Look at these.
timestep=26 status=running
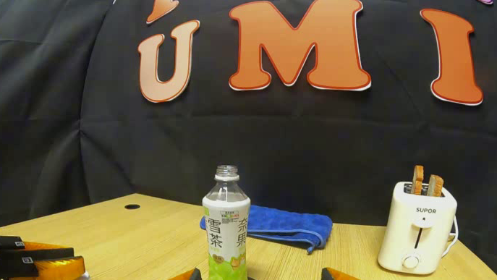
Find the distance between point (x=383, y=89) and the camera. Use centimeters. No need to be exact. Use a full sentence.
The camera sees point (x=383, y=89) at a depth of 45 centimetres.
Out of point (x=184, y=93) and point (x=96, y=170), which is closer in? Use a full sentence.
The nearer to the camera, of point (x=184, y=93) and point (x=96, y=170), is point (x=184, y=93).
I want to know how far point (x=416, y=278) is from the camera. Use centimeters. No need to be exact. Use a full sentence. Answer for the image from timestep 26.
Relative to the camera, point (x=416, y=278) sits at a depth of 25 centimetres.
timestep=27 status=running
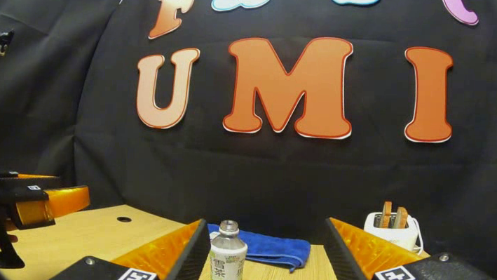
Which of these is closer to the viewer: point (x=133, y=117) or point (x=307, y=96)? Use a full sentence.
When point (x=133, y=117) and point (x=307, y=96) are compared by distance to the camera, the closer is point (x=307, y=96).
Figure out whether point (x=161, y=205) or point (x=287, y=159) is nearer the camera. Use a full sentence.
Depth-wise, of point (x=287, y=159) and point (x=161, y=205), the nearer is point (x=287, y=159).
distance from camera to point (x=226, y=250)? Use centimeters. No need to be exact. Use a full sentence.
The camera is separated from point (x=226, y=250) by 28 centimetres.
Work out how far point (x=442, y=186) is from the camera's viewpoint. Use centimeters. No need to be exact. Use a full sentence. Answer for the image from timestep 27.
Looking through the camera, point (x=442, y=186) is about 43 centimetres away.
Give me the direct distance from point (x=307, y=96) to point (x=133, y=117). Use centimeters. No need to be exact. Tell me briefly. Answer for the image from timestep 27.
Straight-line distance, point (x=307, y=96) to point (x=133, y=117): 66 centimetres.
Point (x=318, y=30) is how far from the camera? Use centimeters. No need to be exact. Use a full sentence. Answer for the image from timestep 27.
Point (x=318, y=30) has a depth from the camera of 57 centimetres.
